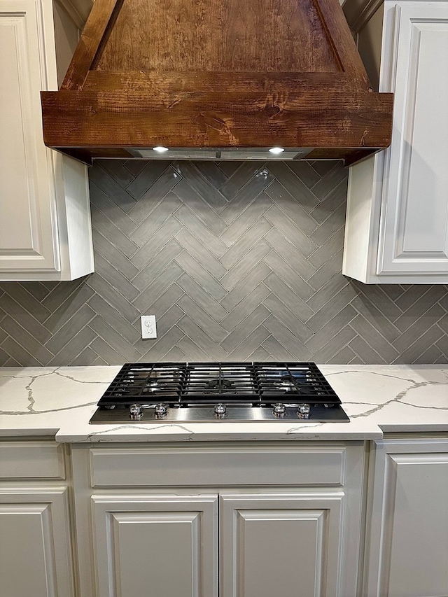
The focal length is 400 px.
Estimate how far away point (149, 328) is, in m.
1.93
